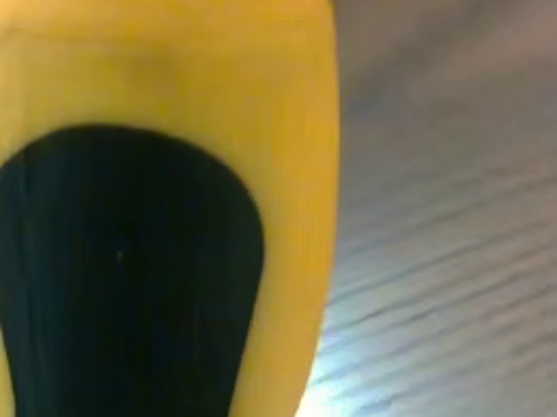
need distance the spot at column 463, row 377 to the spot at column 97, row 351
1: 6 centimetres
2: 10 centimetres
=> 2: 10 centimetres
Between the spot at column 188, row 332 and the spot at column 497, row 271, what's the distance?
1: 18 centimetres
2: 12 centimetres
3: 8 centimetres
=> 3: 8 centimetres
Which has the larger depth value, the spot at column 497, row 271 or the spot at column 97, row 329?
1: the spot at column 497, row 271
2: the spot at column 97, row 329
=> 1: the spot at column 497, row 271
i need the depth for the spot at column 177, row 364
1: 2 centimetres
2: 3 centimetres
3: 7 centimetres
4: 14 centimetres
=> 3: 7 centimetres
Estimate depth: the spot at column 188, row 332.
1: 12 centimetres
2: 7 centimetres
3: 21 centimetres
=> 2: 7 centimetres
